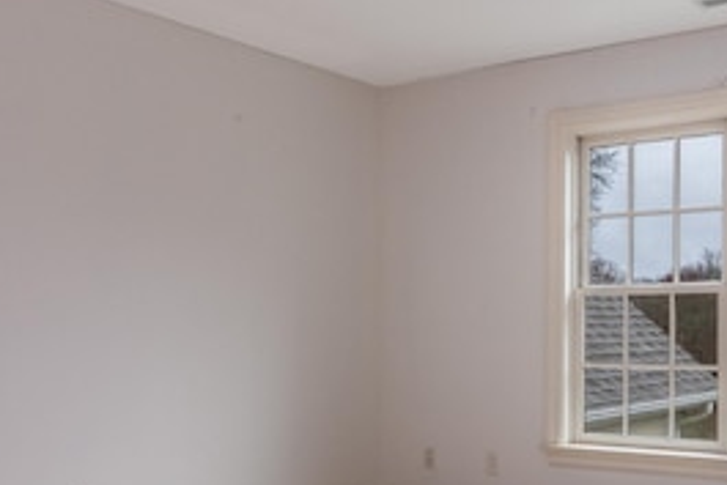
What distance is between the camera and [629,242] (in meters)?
4.82

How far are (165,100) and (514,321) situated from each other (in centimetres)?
205

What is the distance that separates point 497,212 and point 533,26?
3.50ft

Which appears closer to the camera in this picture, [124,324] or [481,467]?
[124,324]

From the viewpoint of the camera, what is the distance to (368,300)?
5.60m

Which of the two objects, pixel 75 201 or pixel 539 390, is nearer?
pixel 75 201

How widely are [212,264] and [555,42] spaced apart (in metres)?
2.01

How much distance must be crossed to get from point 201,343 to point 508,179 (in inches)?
71.2

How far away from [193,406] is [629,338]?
7.11 ft

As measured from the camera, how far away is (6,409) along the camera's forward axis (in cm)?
387

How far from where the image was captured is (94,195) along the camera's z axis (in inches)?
167

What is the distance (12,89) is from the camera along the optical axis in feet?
13.1

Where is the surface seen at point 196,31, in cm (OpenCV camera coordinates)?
(-76, -98, 469)

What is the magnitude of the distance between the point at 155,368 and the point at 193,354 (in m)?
0.23

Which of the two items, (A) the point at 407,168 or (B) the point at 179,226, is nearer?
(B) the point at 179,226

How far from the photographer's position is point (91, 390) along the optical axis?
4.16m

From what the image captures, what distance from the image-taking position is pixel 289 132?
515cm

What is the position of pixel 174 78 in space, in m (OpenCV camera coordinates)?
(-0.84, -0.74, 4.59)

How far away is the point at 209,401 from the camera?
15.2 feet

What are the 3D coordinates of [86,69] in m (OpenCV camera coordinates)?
(-1.14, -0.71, 4.24)

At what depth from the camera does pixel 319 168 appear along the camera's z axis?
5.32 metres
